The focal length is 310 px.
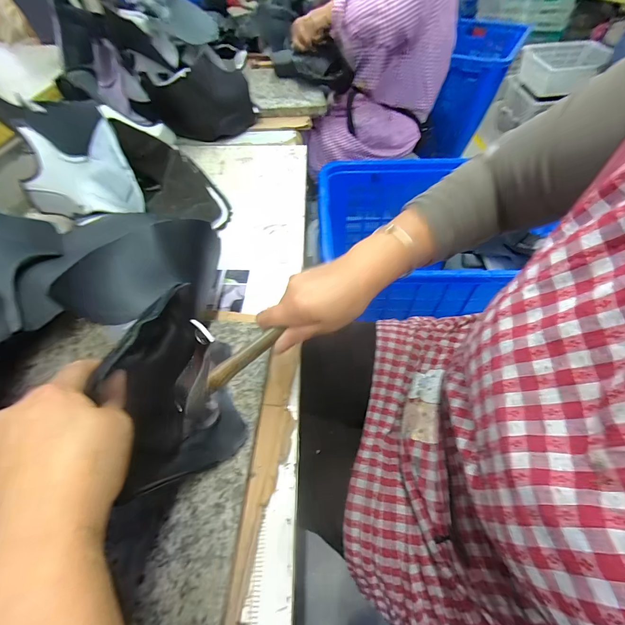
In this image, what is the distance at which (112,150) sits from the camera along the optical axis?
521 millimetres

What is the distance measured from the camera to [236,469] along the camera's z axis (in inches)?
11.58

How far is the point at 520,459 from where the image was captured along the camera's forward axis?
0.178 metres

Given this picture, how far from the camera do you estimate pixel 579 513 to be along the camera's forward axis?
5.65 inches

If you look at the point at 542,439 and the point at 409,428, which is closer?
the point at 542,439

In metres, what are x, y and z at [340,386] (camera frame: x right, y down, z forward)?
(0.045, 0.119, 0.501)

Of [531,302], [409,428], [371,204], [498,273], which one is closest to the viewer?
[531,302]

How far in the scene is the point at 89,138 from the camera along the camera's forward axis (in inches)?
22.08

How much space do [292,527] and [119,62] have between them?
107.8 cm

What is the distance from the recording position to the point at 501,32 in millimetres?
1452

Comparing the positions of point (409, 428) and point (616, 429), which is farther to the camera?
point (409, 428)

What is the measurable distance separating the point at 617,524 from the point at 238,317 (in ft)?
1.285

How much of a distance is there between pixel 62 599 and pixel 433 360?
405 millimetres

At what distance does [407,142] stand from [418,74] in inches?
7.97

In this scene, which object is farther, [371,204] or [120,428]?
[371,204]

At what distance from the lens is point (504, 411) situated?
0.650 feet

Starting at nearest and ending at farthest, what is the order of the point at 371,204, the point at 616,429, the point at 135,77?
the point at 616,429 → the point at 135,77 → the point at 371,204

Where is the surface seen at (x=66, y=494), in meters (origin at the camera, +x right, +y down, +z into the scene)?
(-0.121, 0.089, 0.152)

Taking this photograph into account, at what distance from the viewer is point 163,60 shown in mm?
771

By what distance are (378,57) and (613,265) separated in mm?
1009

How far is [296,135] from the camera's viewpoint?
818 mm

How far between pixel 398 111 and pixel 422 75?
116 mm

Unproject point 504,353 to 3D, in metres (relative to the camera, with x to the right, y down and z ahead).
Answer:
(0.132, 0.028, 0.213)
